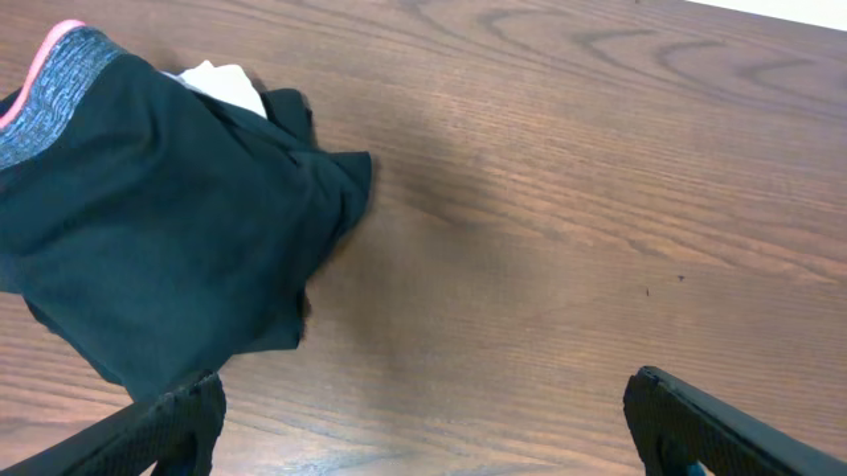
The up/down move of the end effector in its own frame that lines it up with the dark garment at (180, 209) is 25 mm down.
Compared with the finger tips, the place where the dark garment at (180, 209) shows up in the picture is higher.
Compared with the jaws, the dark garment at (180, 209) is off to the left.
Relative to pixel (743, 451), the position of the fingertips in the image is higher.
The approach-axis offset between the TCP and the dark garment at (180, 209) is 166 mm.
